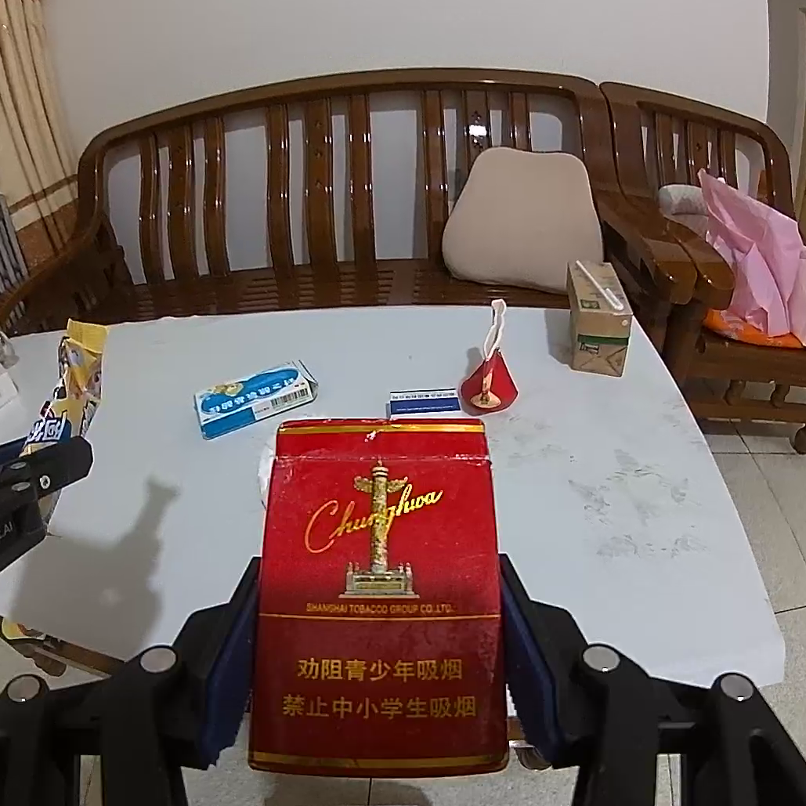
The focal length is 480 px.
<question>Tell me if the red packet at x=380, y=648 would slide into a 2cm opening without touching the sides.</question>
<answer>no</answer>
